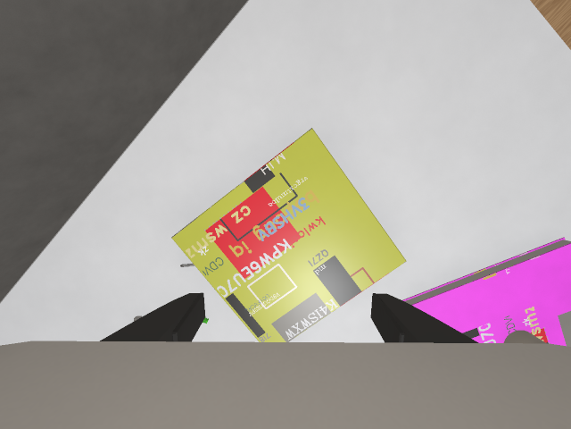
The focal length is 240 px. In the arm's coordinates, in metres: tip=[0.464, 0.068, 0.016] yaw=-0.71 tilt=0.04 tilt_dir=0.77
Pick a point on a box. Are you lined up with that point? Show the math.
Box: pixel (290, 243)
Spot straight below the gripper: (287, 244)
Gap right in the picture ≈ 0.004 m
Gap up in the picture ≈ 0.000 m
Picture right, in the arm's axes = (cos(yaw), sin(yaw)) = (cos(-0.71), sin(-0.71)) = (0.758, -0.652)
Picture up, in the arm's axes = (-sin(yaw), cos(yaw)) = (0.652, 0.758)
Move = gap right * picture right + gap up * picture up = 0.004 * (0.758, -0.652) + 0.000 * (0.652, 0.758) = (0.003, -0.003) m
New position = tip + move = (0.464, 0.068) + (0.003, -0.003) = (0.467, 0.065) m
Distance to move = sqrt(0.003^2 + (-0.003)^2) = 0.004 m
Lined up (within 0.02 m)? 0.004 < 0.02, so yes
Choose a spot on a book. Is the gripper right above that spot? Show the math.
Book: pixel (508, 298)
Spot straight below the gripper: (287, 244)
Gap right in the picture ≈ 0.222 m
Gap up in the picture ≈ -0.059 m
Picture right, in the arm's axes = (cos(yaw), sin(yaw)) = (cos(-0.71), sin(-0.71)) = (0.758, -0.652)
Picture up, in the arm's axes = (-sin(yaw), cos(yaw)) = (0.652, 0.758)
Move = gap right * picture right + gap up * picture up = 0.222 * (0.758, -0.652) + (-0.059) * (0.652, 0.758) = (0.130, -0.189) m
New position = tip + move = (0.464, 0.068) + (0.130, -0.189) = (0.594, -0.121) m
Distance to move = sqrt(0.130^2 + (-0.189)^2) = 0.229 m
Lined up (within 0.02 m)? 0.229 >= 0.02, so no
